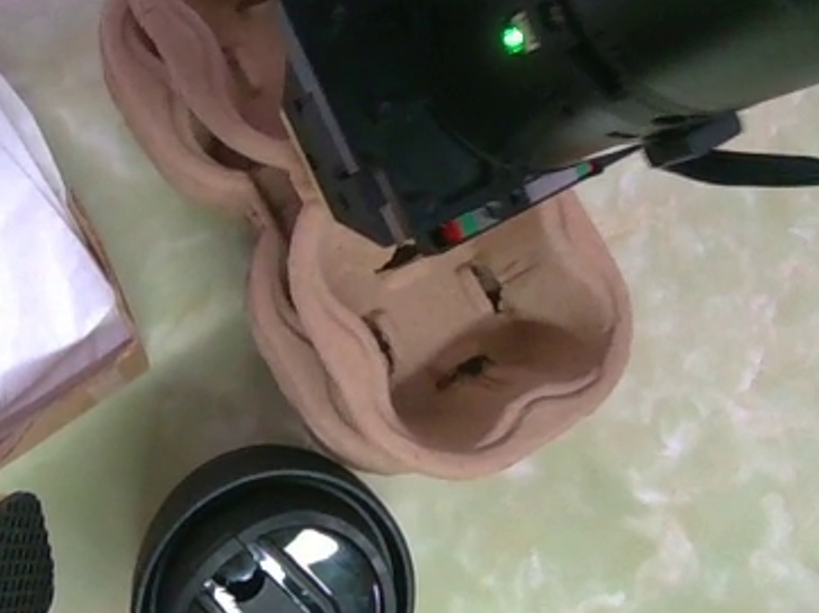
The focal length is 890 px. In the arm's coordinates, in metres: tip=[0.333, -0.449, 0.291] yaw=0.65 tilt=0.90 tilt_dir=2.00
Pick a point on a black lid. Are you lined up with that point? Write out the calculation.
Black lid: at (274, 593)
Spot straight below the gripper: (270, 518)
Gap right in the picture ≈ 0.003 m
Gap up in the picture ≈ -0.020 m
Picture right, in the arm's axes = (cos(yaw), sin(yaw)) = (cos(0.65), sin(0.65)) = (0.796, 0.605)
Picture up, in the arm's axes = (-sin(yaw), cos(yaw)) = (-0.605, 0.796)
Move = gap right * picture right + gap up * picture up = 0.003 * (0.796, 0.605) + (-0.020) * (-0.605, 0.796) = (0.014, -0.014) m
Goal = tip + move = (0.333, -0.449) + (0.014, -0.014) = (0.347, -0.463) m
Distance to move = sqrt(0.014^2 + (-0.014)^2) = 0.01980 m
Lined up (within 0.02 m)? 0.01980 < 0.02, so yes
